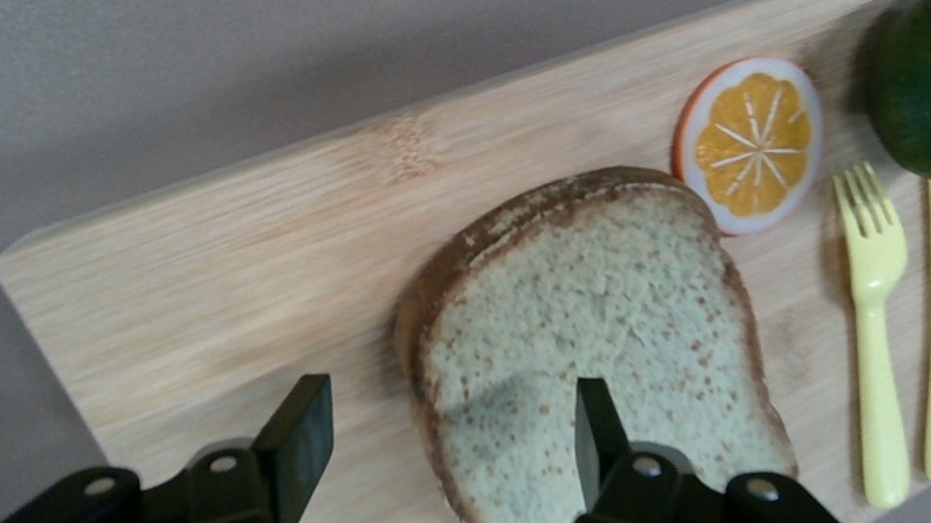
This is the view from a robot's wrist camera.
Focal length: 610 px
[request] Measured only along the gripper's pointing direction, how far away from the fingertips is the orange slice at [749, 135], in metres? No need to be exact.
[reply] Approx. 0.04 metres
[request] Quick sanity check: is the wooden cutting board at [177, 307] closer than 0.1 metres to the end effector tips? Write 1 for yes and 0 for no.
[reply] 1
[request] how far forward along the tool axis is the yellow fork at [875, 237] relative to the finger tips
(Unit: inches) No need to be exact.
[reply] Approx. 2 inches
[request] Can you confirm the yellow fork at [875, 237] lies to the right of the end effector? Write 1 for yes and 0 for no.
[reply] 1
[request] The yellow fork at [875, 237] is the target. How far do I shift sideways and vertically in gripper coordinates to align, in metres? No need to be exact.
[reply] 0.14 metres to the right; 0.04 metres up
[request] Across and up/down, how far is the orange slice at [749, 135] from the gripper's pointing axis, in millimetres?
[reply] 92 millimetres to the right; 72 millimetres up
